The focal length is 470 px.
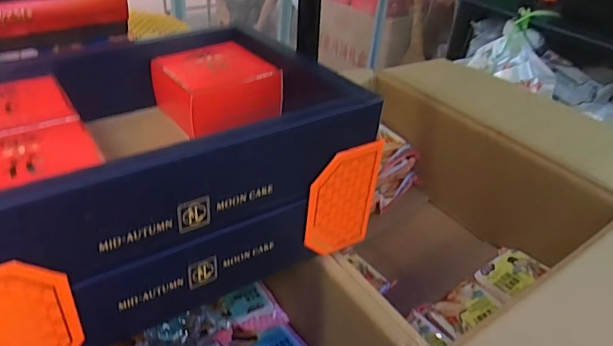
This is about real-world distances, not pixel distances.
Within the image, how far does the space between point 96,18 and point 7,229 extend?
0.35m

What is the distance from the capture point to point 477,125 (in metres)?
0.64

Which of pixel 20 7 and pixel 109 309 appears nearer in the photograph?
pixel 109 309

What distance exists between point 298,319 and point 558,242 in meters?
0.34

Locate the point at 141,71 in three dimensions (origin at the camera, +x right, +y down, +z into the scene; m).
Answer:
(-0.185, -0.114, 0.510)

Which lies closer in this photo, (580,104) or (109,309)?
(109,309)

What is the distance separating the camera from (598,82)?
1.61 metres

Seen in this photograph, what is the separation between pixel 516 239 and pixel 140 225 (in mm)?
535

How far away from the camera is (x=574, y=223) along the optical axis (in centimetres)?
57.6

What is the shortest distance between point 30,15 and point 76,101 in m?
0.11

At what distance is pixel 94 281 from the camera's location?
325 millimetres

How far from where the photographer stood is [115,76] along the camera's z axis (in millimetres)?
498

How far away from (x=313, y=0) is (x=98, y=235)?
0.31 m

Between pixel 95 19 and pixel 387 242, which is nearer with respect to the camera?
pixel 95 19

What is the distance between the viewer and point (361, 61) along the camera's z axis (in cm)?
264.3

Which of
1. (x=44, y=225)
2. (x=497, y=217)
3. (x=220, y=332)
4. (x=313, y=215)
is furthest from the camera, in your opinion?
(x=497, y=217)

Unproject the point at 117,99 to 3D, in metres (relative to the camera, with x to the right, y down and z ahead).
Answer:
(-0.214, -0.083, 0.511)

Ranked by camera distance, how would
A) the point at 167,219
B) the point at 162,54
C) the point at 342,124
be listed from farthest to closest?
the point at 162,54, the point at 342,124, the point at 167,219

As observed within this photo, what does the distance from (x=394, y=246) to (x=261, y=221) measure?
1.257 ft

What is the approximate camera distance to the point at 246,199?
379mm

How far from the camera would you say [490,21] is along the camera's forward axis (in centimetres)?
177.9

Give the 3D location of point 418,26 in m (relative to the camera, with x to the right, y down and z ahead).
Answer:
(0.548, -0.722, 2.390)

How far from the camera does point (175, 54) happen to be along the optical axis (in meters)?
0.51
